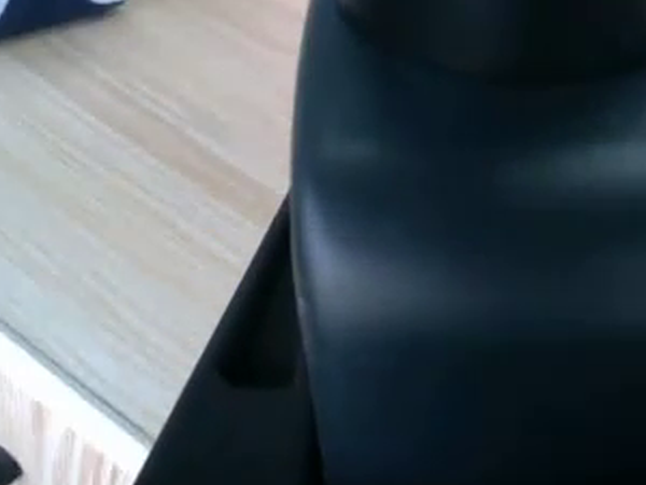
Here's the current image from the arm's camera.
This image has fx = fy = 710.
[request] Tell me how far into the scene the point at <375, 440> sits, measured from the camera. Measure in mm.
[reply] 63mm
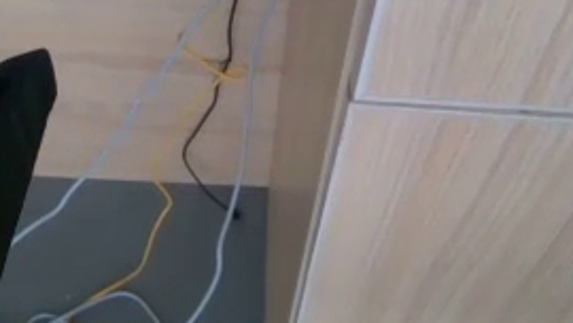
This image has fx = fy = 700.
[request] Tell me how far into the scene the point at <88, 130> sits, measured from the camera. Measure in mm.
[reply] 1172mm
